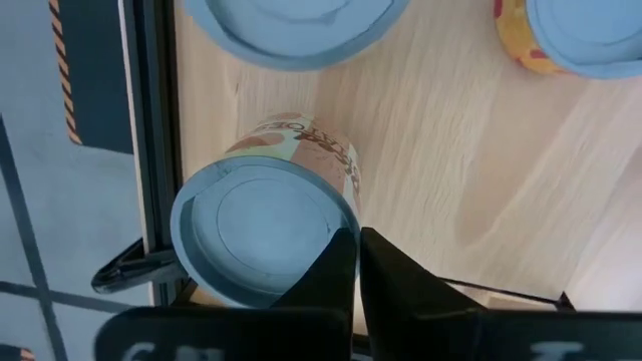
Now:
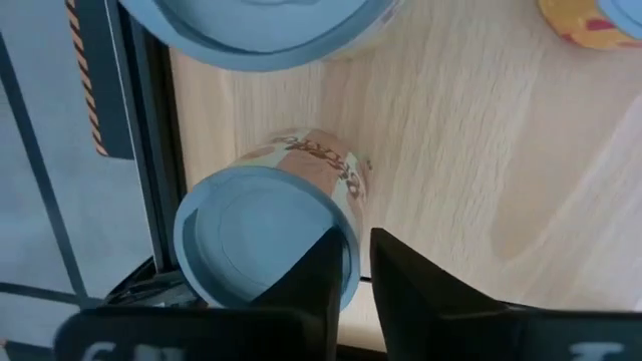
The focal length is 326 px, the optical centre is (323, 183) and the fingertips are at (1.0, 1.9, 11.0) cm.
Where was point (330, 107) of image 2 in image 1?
[324, 103]
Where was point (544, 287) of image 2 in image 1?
[496, 269]
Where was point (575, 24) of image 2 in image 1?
[523, 51]
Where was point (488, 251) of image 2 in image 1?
[451, 237]
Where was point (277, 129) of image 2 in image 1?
[278, 113]
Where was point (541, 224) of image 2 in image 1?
[494, 215]
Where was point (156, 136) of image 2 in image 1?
[158, 115]
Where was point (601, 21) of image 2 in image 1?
[539, 52]
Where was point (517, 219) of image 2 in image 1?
[476, 210]
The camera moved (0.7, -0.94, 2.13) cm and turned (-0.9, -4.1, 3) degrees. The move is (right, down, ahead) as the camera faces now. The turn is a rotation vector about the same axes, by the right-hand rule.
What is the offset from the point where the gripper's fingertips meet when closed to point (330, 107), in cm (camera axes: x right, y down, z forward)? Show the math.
Match in image 1: (324, 103)
Lens distortion: small
With the camera's turn undone = (324, 103) rotated by (0.9, 4.1, -3) degrees = (343, 97)
Shift in x = 343 - 330 = 13 px
Pixels from centre = 343 - 323 = 20 px
Depth = (focal length · move right - pixels from centre · move ahead) / shift = (326 · 0.7 - 20 · 2.13) / 13 = (228.2 - 42.6) / 13 = 185.6 / 13 = 14.3 cm
Right of the camera = (x - centre x) · depth / focal length = (330 - 323) · 14.3 / 326 = 0.3 cm
Down from the camera = (y - centre y) · depth / focal length = (107 - 183) · 14.3 / 326 = -3.3 cm
Offset = (right, down, depth) - fingertips = (0.3, -3.3, 14.3) - (1.0, 1.9, 11.0) = (-0.7, -5.2, 3.3) cm
If I closed now, would that point be between the fingertips? no
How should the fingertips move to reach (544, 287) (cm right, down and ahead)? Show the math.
Match in image 1: (496, 269)
Lens distortion: small
With the camera's turn undone = (496, 269) rotated by (0.9, 4.1, -3) degrees = (531, 257)
Shift in y = 257 - 287 = -30 px
Pixels from centre = 257 - 183 = 74 px
Depth = (focal length · move down - pixels from centre · move ahead) / shift = (326 · (-0.94) - 74 · 2.13) / (-30) = (-306.44 - 157.62) / (-30) = -464.06 / (-30) = 15.5 cm
Right of the camera = (x - centre x) · depth / focal length = (544 - 323) · 15.5 / 326 = 10.5 cm
Down from the camera = (y - centre y) · depth / focal length = (287 - 183) · 15.5 / 326 = 4.9 cm
Offset = (right, down, depth) - fingertips = (10.5, 4.9, 15.5) - (1.0, 1.9, 11.0) = (9.5, 3.0, 4.5) cm
If I closed now, would that point be between the fingertips? no
